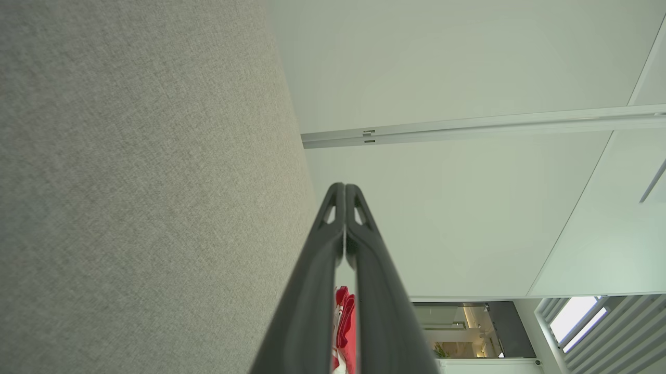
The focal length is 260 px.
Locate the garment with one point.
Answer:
(345,328)

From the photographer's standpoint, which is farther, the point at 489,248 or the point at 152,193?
the point at 489,248

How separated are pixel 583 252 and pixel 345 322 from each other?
1.205 meters

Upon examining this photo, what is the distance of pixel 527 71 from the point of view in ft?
2.135

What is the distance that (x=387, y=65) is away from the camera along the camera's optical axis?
0.668 m

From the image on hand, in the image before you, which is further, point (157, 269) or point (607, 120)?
point (607, 120)

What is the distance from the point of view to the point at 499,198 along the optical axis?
923mm

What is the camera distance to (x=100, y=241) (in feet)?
0.402

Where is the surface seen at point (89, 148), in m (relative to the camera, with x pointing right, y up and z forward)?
(-0.117, 0.014, 0.118)

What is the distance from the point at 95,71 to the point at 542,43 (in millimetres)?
849

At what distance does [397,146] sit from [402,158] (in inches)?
1.99

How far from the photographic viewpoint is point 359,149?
0.844 m

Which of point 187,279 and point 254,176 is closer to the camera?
point 187,279

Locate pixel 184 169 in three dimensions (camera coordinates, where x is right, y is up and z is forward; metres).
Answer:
(-0.103, 0.006, 0.174)

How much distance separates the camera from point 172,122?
0.165m

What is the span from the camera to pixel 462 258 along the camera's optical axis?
3.732ft

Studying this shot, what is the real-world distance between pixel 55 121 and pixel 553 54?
900mm

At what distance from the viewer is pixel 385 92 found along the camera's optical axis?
2.338 feet
